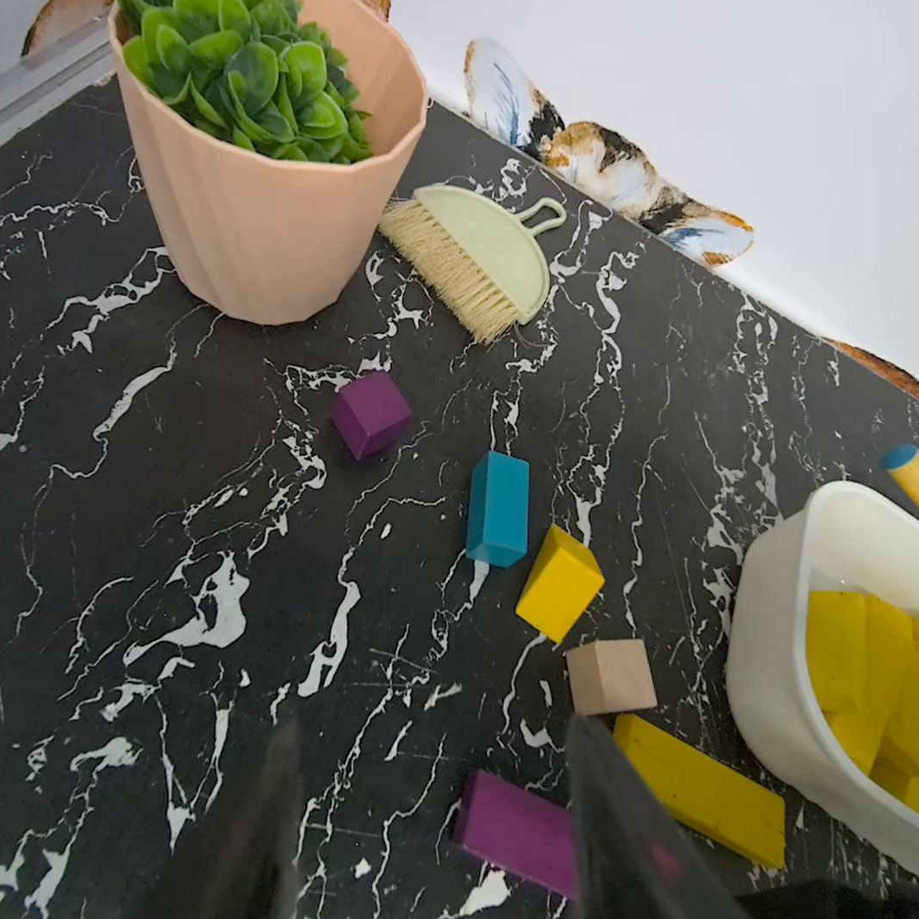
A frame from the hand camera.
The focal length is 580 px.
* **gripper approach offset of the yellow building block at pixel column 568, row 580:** 17 centimetres.
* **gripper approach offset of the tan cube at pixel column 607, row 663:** 14 centimetres.
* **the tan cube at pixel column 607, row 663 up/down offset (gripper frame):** Down 13 centimetres.
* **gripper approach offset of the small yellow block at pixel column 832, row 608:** 17 centimetres.
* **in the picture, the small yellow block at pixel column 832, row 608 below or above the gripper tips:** Above.
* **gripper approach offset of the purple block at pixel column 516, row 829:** 8 centimetres.
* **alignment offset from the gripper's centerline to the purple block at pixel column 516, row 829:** Right 3 centimetres, down 17 centimetres.
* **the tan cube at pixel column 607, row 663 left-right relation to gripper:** Right.
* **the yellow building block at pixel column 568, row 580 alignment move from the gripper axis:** Right 7 centimetres, down 11 centimetres.
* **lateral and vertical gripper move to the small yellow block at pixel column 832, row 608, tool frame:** Right 21 centimetres, down 13 centimetres.
